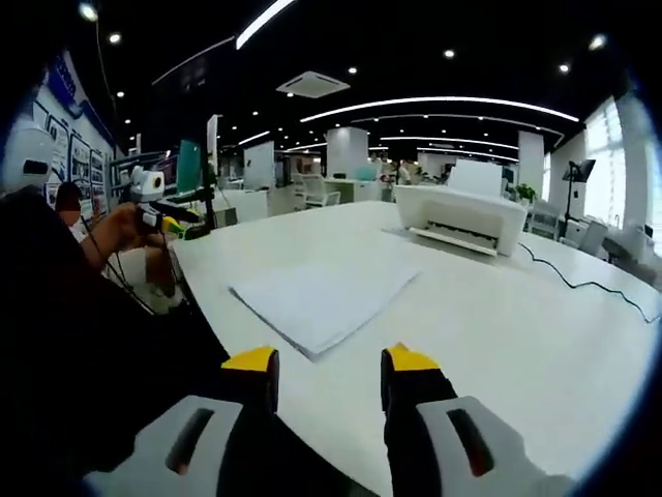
Find a printer and give the pixel. x=460, y=215
Say the depth of pixel x=252, y=316. ~0.281 m.
Point to any papers, then give the depth in meters. x=321, y=295, 0.335 m
Range to pixel x=339, y=255? ~0.493 m.
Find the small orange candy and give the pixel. No small orange candy in view.
